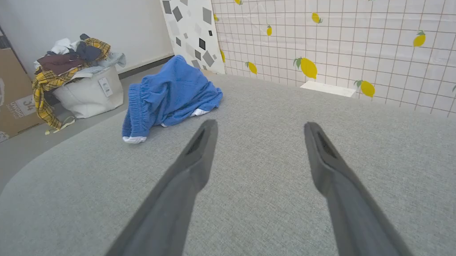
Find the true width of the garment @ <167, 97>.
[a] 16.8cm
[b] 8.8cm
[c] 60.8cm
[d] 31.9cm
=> b
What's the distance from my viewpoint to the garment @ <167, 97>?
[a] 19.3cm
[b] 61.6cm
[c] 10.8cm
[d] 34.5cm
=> d
